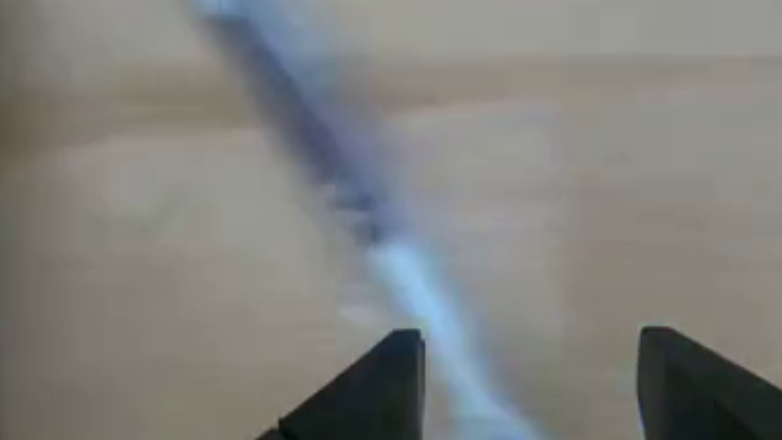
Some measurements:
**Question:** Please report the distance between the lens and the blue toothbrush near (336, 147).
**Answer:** Around 14.4 cm

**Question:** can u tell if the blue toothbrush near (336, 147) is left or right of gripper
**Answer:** Left

